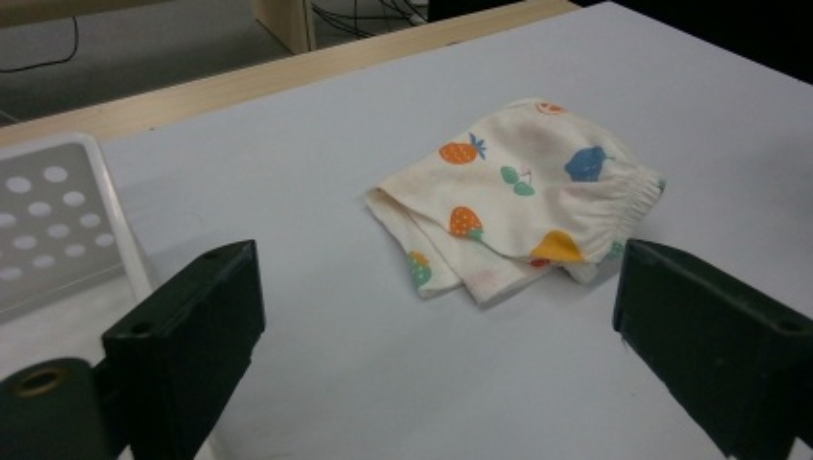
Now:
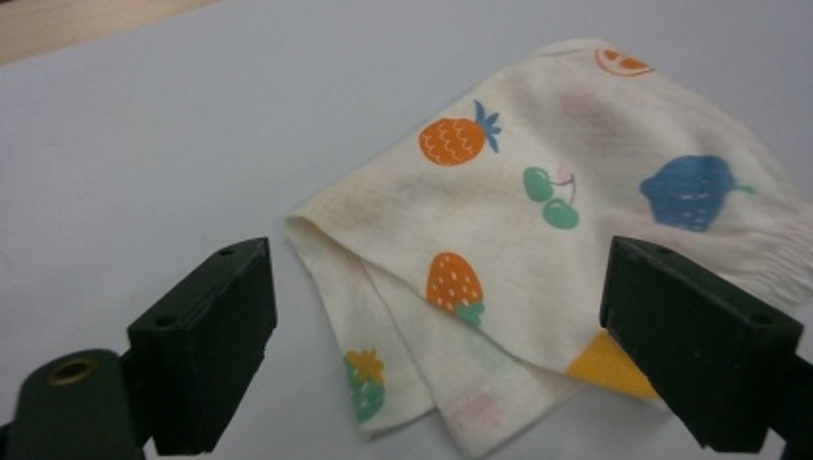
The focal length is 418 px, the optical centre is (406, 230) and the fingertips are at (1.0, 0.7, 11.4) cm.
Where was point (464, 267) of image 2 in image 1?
[471, 212]
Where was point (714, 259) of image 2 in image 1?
[599, 193]
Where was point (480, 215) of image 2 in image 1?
[477, 189]
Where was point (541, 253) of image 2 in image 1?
[513, 207]
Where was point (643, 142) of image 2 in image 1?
[563, 145]
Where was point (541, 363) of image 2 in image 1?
[516, 254]
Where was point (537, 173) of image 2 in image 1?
[509, 169]
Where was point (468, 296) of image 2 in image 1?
[474, 225]
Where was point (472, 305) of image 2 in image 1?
[477, 230]
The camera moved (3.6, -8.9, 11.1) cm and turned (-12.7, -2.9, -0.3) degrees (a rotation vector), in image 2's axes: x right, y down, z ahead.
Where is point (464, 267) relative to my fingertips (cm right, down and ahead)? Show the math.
Match in image 1: (471, 212)
Lens distortion: small
With the camera's turn undone = (471, 212) rotated by (12.7, 2.9, 0.3) degrees = (496, 116)
Disparity in y = 116 - 267 = -151 px
Pixels from centre = 116 - 230 = -114 px
Depth = (focal length * move down - pixels from centre * move ahead) / disparity = (418 * (-8.9) - (-114) * 11.1) / (-151) = (-3720.2 - (-1265.4)) / (-151) = -2454.8 / (-151) = 16.3 cm
Right of the camera = (x - centre x) * depth / focal length = (464 - 406) * 16.3 / 418 = 2.3 cm
Down from the camera = (y - centre y) * depth / focal length = (267 - 230) * 16.3 / 418 = 1.4 cm
From the fingertips = (right, down, depth) - fingertips = (2.3, 1.4, 16.3) - (1.0, 0.7, 11.4) = (1.3, 0.7, 4.9) cm
Between the fingers? no
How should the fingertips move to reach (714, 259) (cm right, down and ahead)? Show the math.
Match in image 1: (599, 193)
Lens distortion: small
With the camera's turn undone = (599, 193) rotated by (12.7, 2.9, 0.3) degrees = (636, 95)
Disparity in y = 95 - 259 = -164 px
Pixels from centre = 95 - 230 = -135 px
Depth = (focal length * move down - pixels from centre * move ahead) / disparity = (418 * (-8.9) - (-135) * 11.1) / (-164) = (-3720.2 - (-1498.5)) / (-164) = -2221.7 / (-164) = 13.5 cm
Right of the camera ≈ 10.1 cm
Down from the camera ≈ 1.0 cm
From the fingertips = (right, down, depth) - fingertips = (10.1, 1.0, 13.5) - (1.0, 0.7, 11.4) = (9.1, 0.3, 2.1) cm
Between the fingers? no
